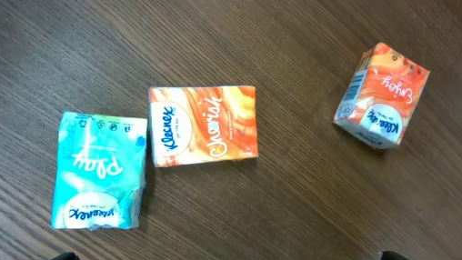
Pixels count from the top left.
(1) If the hand sits mid-frame, which side of it, left or right, has less room to spare because of the barcode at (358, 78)?
Solution: Right
(2) In a coordinate system for this image where y increases upward, would the barcode get a lower y value than the teal pack?
Solution: No
(3) If I pad the canvas so the teal pack ends up centred, which side needs no padding, right or left?
Solution: Right
(4) Picture this frame reflected across its vertical center line. On which side of the barcode, right or left, does the teal pack land?
Solution: Right
(5) In a 1x2 grid whose cells are indexed by decreasing x, which cell contains the small orange carton at (388, 80), column 1 or column 0?
Solution: Column 0
